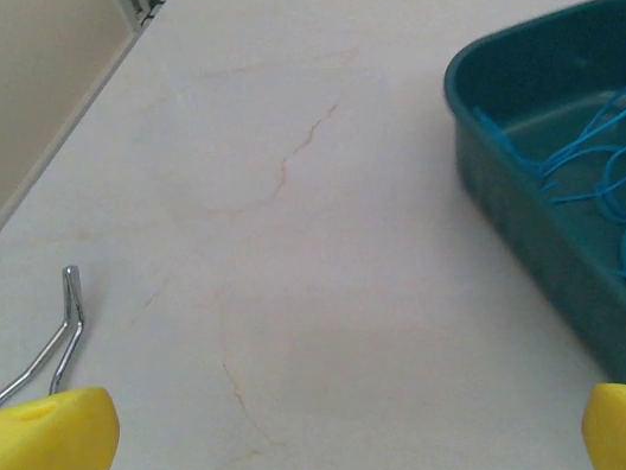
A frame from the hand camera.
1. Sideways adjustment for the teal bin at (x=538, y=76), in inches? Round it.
My estimate is 5 inches right.
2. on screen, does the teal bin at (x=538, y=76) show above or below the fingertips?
The teal bin at (x=538, y=76) appears above the fingertips in the picture.
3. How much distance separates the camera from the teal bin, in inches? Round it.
Depth: 11 inches.
